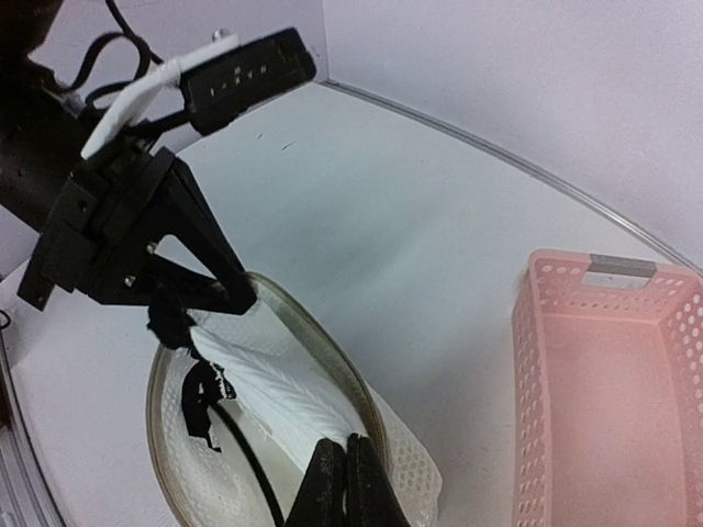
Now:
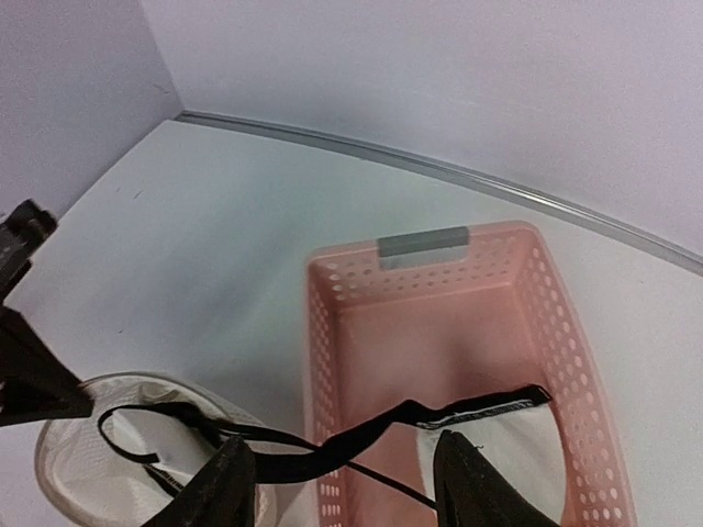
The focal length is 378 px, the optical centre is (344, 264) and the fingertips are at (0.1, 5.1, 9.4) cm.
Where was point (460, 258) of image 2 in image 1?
[639, 289]
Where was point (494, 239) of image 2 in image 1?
[669, 279]
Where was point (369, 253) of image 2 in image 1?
[581, 264]
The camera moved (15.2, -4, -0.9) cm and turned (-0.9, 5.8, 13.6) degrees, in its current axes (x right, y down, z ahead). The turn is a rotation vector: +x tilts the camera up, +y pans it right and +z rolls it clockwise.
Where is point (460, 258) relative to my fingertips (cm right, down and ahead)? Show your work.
Match in image 1: (639, 289)
Lens distortion: too large to triangulate
Depth by eye ≈ 32.9 cm
Right of the camera ≈ 10.5 cm
Down from the camera ≈ -0.5 cm
From the fingertips = (right, down, depth) − fingertips = (10.5, -0.5, 32.9) − (0.1, 5.1, 9.4) = (10.4, -5.6, 23.5) cm
Would closing now pinch that exact spot? no
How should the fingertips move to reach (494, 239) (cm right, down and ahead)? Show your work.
Match in image 1: (669, 279)
Lens distortion: too large to triangulate
Depth by eye ≈ 31.2 cm
Right of the camera ≈ 13.2 cm
Down from the camera ≈ -2.2 cm
From the fingertips = (right, down, depth) − fingertips = (13.2, -2.2, 31.2) − (0.1, 5.1, 9.4) = (13.1, -7.3, 21.8) cm
Would closing now pinch that exact spot? no
